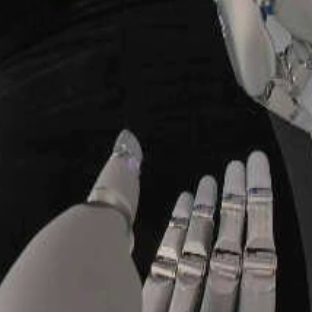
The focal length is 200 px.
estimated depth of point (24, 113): 95 centimeters
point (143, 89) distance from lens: 88 centimeters
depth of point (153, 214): 61 centimeters
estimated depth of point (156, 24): 114 centimeters
